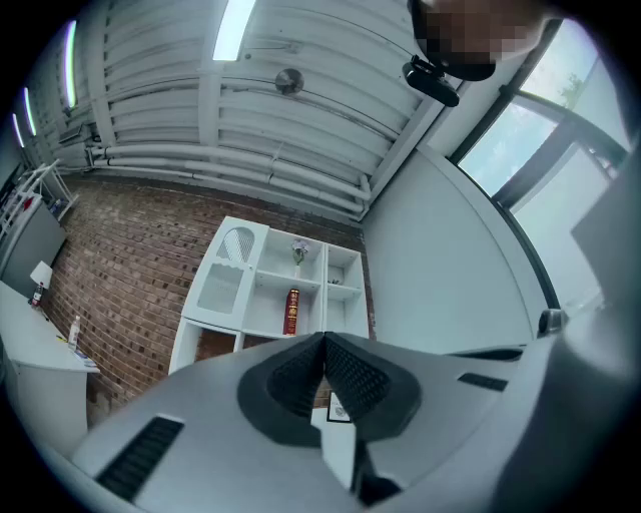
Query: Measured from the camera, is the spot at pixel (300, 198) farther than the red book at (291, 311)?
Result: yep
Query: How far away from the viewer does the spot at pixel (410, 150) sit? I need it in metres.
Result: 1.142 m
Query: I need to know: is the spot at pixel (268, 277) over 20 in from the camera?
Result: yep
